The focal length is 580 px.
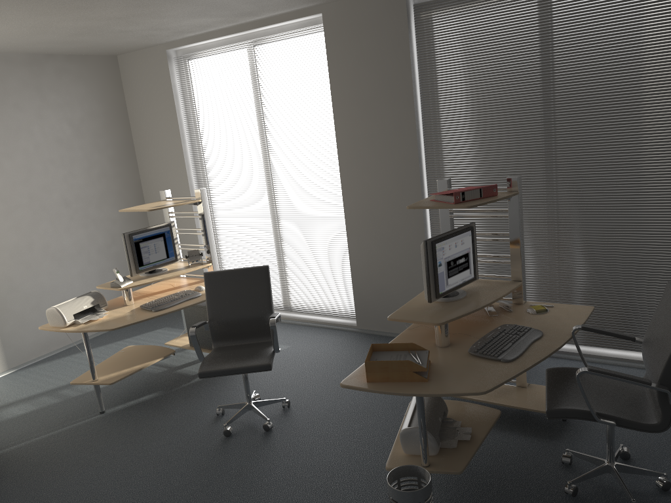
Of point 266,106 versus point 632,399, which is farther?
point 266,106

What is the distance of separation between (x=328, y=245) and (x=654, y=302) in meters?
2.91

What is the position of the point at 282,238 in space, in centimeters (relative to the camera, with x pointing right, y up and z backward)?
(-56, 13, -614)

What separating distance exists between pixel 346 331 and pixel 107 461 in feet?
8.29

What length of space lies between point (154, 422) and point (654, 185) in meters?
3.97

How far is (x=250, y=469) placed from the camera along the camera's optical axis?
359 cm

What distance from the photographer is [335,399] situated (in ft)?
14.3

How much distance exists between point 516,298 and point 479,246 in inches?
42.9

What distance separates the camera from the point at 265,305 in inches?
167

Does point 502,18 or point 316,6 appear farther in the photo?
point 316,6

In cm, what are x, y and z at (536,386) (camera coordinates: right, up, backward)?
(135, -91, -392)

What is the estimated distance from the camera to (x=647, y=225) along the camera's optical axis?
4.11 metres

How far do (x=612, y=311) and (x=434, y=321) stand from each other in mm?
1919

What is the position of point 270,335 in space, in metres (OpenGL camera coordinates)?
(-0.48, -0.62, -4.30)

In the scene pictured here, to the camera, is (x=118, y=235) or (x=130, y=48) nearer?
(x=130, y=48)

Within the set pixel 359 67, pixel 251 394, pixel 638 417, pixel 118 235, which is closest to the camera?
pixel 638 417

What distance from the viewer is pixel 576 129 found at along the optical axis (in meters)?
4.20

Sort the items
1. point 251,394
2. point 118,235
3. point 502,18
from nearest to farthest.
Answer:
point 502,18 < point 251,394 < point 118,235

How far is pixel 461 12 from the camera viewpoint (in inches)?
174

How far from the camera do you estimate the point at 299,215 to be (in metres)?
5.77

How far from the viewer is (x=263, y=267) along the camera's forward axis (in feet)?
14.0

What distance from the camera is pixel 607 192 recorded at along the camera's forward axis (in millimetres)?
4196

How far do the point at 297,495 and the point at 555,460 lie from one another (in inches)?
58.8
